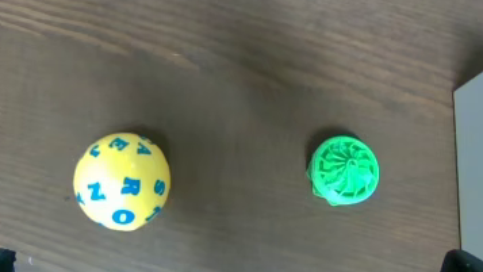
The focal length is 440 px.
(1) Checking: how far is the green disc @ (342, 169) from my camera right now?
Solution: 32.6cm.
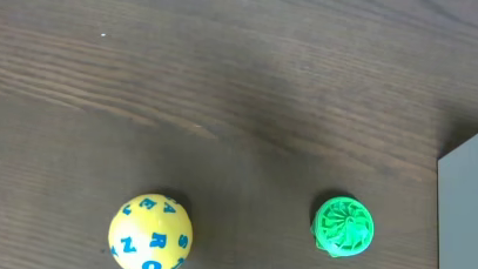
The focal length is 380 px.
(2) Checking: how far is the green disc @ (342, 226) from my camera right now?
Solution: 32.6cm.
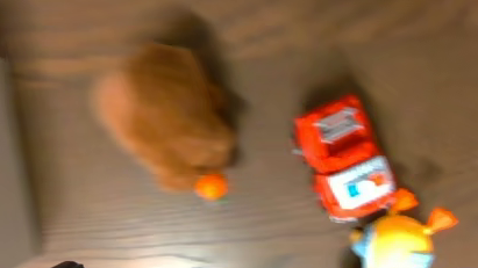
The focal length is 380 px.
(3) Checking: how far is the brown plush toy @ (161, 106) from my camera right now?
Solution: 25.2cm.
